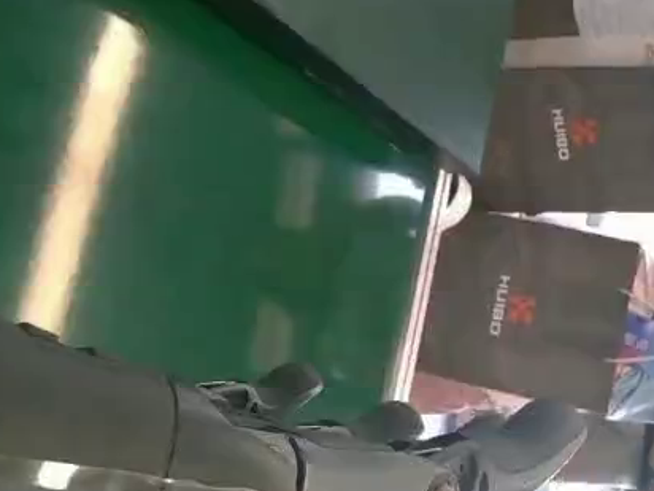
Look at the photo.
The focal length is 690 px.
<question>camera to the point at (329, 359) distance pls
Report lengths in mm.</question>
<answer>517 mm.</answer>
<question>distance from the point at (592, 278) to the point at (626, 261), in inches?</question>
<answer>1.8 in.</answer>
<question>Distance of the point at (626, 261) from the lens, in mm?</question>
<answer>797 mm.</answer>
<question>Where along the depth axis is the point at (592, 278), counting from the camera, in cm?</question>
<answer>81.1 cm.</answer>
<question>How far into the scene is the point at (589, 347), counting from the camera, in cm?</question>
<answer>81.3 cm.</answer>
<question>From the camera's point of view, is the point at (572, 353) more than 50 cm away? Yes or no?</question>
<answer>Yes.</answer>
